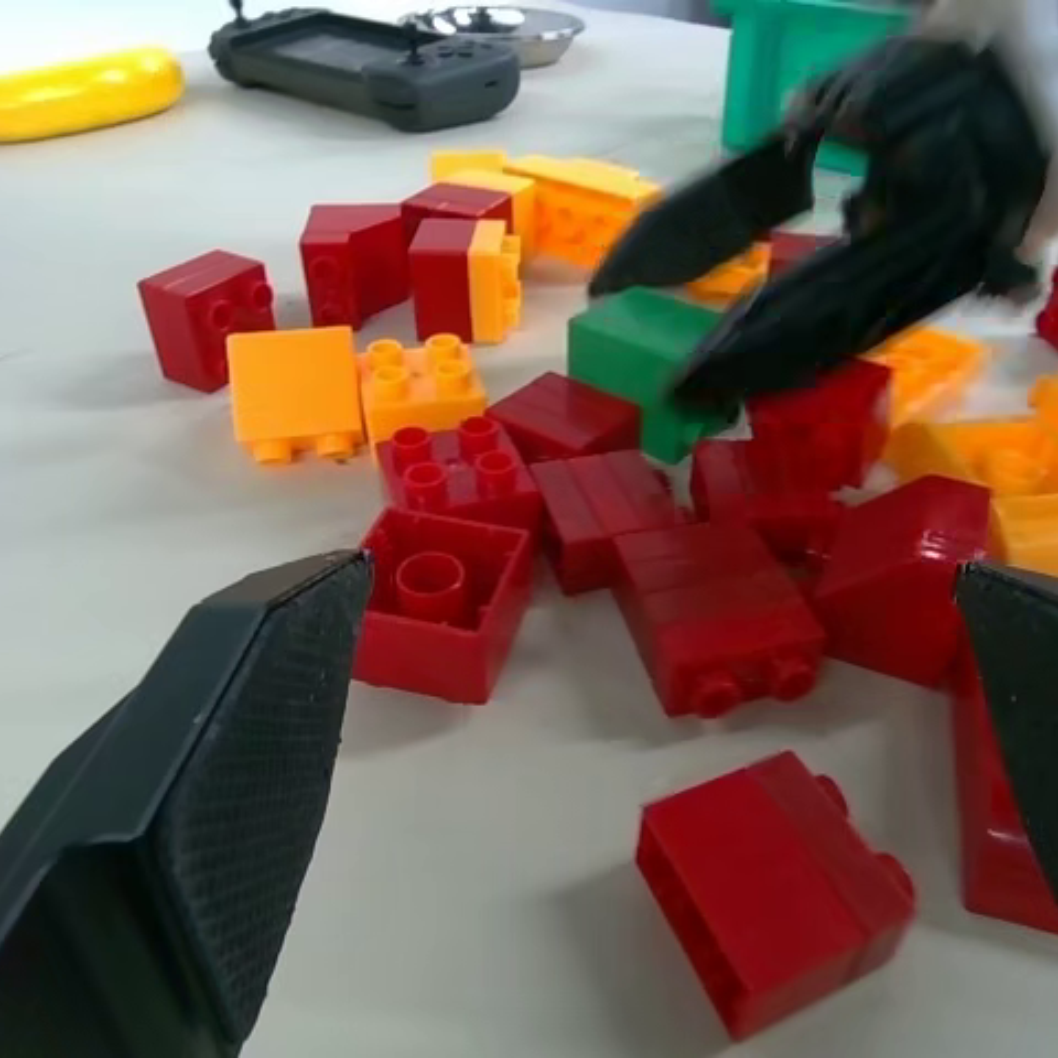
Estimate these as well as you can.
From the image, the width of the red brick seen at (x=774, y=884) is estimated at 34 mm.
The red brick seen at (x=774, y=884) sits 134 mm from the camera.
